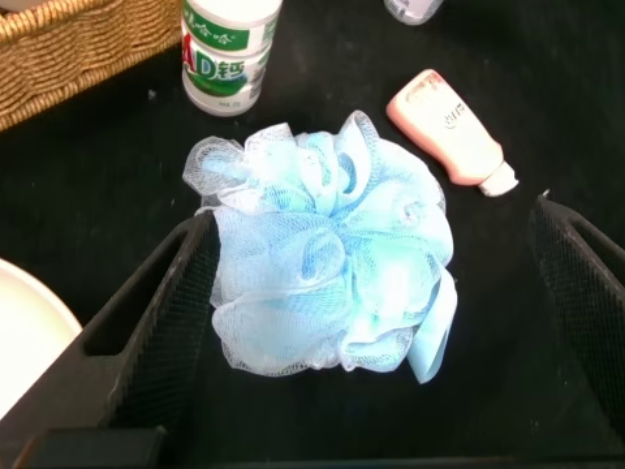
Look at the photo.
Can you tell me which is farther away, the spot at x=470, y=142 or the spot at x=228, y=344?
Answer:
The spot at x=470, y=142 lies farther out.
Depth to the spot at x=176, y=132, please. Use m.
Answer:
Close to 0.279 meters.
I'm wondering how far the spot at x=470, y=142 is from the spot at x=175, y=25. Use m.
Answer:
Roughly 0.224 meters.
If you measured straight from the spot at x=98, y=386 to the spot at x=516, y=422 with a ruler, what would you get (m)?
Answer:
Around 0.301 meters, point to point.
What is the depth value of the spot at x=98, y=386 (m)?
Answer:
Roughly 0.069 meters.
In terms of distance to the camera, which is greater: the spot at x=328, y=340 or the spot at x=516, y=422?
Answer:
The spot at x=516, y=422 is farther.
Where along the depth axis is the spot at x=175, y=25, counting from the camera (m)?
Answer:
Roughly 0.283 meters from the viewpoint.
